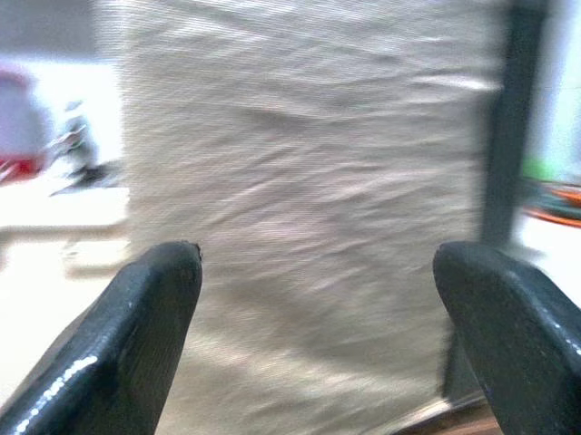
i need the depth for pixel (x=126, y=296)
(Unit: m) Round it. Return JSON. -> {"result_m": 0.07}
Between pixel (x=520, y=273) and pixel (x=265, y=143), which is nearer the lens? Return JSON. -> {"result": "pixel (x=520, y=273)"}
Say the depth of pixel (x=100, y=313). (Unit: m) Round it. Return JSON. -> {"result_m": 0.06}
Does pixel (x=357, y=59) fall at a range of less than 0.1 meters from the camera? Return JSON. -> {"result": false}
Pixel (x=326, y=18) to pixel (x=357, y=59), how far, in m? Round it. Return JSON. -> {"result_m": 0.04}
